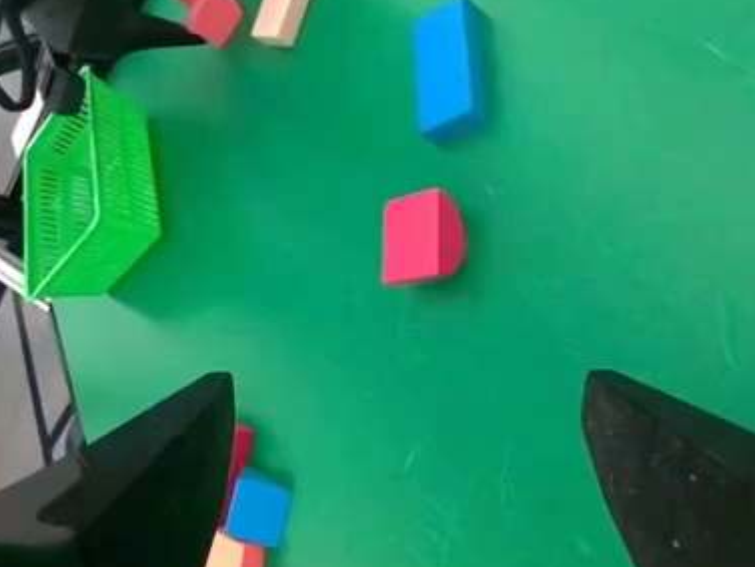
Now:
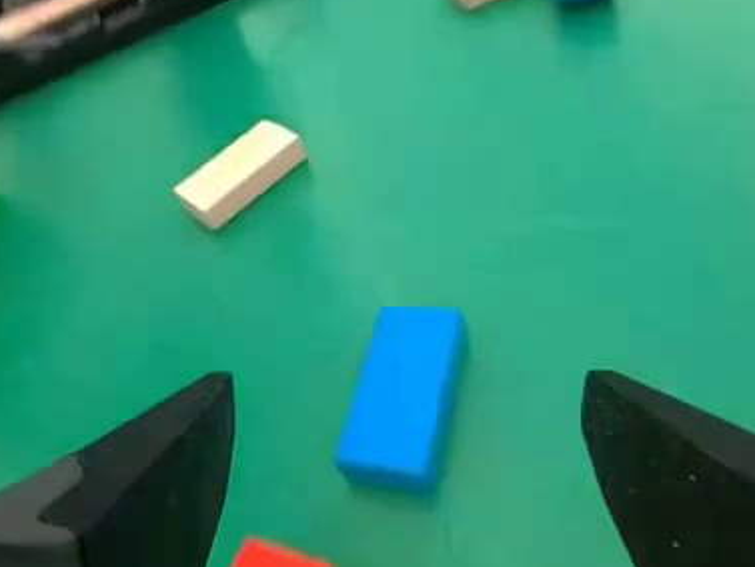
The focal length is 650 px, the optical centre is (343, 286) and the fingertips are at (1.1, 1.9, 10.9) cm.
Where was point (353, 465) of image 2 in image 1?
[430, 129]
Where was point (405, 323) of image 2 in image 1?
[429, 21]
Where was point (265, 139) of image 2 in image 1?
out of view
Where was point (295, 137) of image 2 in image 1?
out of view
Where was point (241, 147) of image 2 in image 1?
out of view
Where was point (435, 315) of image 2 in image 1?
[448, 7]
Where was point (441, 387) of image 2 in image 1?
[465, 48]
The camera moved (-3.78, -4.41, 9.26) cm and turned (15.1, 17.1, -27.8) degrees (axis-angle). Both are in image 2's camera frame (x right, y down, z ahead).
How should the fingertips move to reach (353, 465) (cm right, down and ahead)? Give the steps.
Match in image 1: (430, 129)
Lens distortion: small
Without the rotation = (430, 129) rotated by (-15.1, -17.1, 27.8) degrees = (262, 309)
Parallax in y = 309 - 465 = -156 px
Pixels from centre = 309 - 286 = 23 px
Depth = (focal length × move down - pixels from centre × move ahead) / parallax = (650 × (-4.41) - 23 × 9.26) / (-156) = (-2866.5 - 212.98) / (-156) = -3079.48 / (-156) = 19.7 cm
Right of the camera = (x - centre x) × depth / focal length = (353 - 343) × 19.7 / 650 = 0.3 cm
Down from the camera = (y - centre y) × depth / focal length = (465 - 286) × 19.7 / 650 = 5.4 cm
Offset = (right, down, depth) - fingertips = (0.3, 5.4, 19.7) - (1.1, 1.9, 10.9) = (-0.8, 3.5, 8.8) cm
Between the fingers? no
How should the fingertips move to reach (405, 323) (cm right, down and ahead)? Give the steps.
Match in image 1: (429, 21)
Lens distortion: small
Without the rotation = (429, 21) rotated by (-15.1, -17.1, 27.8) degrees = (307, 222)
Parallax in y = 222 - 323 = -101 px
Pixels from centre = 222 - 286 = -64 px
Depth = (focal length × move down - pixels from centre × move ahead) / parallax = (650 × (-4.41) - (-64) × 9.26) / (-101) = (-2866.5 - (-592.64)) / (-101) = -2273.86 / (-101) = 22.5 cm
Right of the camera = (x - centre x) × depth / focal length = (405 - 343) × 22.5 / 650 = 2.1 cm
Down from the camera = (y - centre y) × depth / focal length = (323 - 286) × 22.5 / 650 = 1.3 cm
Offset = (right, down, depth) - fingertips = (2.1, 1.3, 22.5) - (1.1, 1.9, 10.9) = (1.0, -0.6, 11.6) cm
Between the fingers? no
